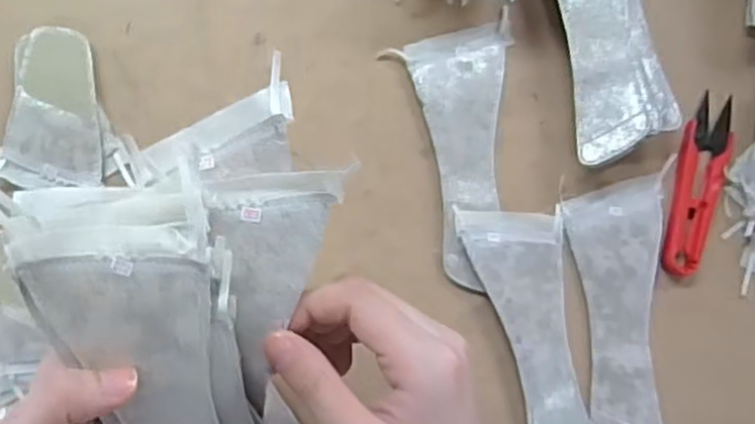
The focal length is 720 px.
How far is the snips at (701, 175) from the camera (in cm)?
45.0
